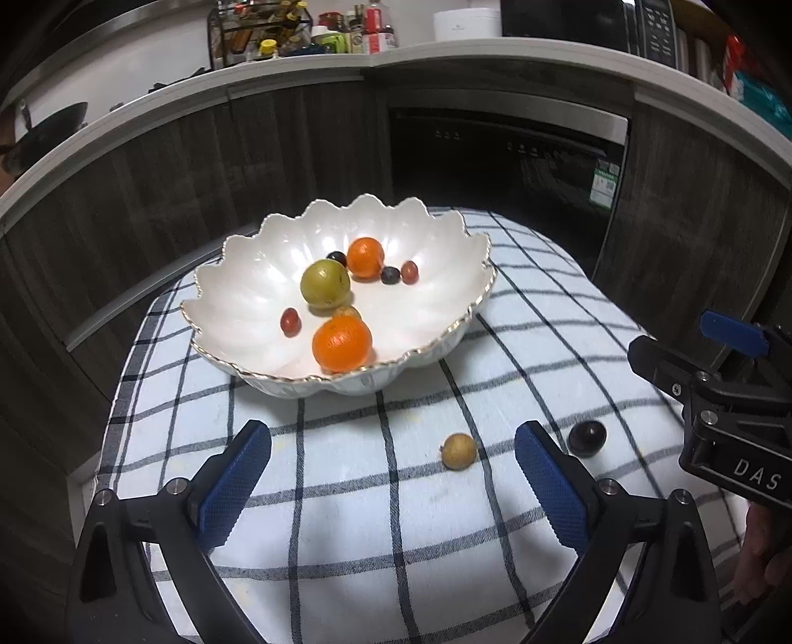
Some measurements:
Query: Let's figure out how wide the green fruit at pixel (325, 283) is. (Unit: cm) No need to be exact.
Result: Best guess: 5 centimetres.
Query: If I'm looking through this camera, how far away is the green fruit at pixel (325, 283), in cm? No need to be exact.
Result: It's 27 centimetres away.
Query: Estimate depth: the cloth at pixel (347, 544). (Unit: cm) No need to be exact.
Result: Somewhere near 15 centimetres.
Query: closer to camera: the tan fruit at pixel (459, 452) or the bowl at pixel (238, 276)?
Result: That's the tan fruit.
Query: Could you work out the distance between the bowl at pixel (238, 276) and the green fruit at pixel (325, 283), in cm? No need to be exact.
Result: The distance is about 11 centimetres.
